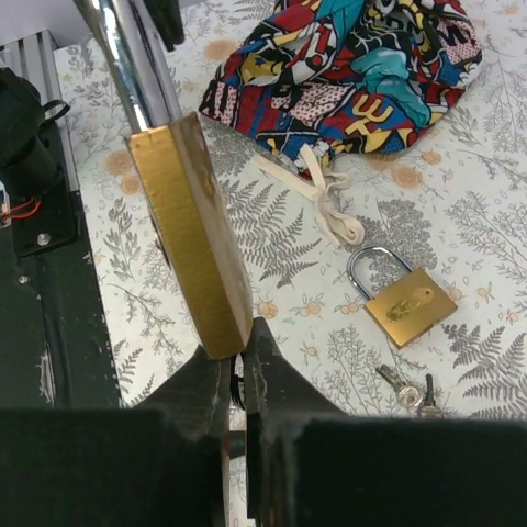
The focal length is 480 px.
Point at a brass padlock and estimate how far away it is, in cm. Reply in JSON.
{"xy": [411, 306], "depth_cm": 42.4}
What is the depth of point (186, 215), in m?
0.10
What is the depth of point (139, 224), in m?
0.53
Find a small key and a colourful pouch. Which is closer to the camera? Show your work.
Small key: pixel (407, 392), depth ~ 40.1 cm
Colourful pouch: pixel (346, 74), depth ~ 52.6 cm
Comparison: 40.1 < 52.6
Answer: small key
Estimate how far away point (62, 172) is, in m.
0.56
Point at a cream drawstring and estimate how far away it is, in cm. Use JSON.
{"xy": [339, 225], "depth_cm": 48.7}
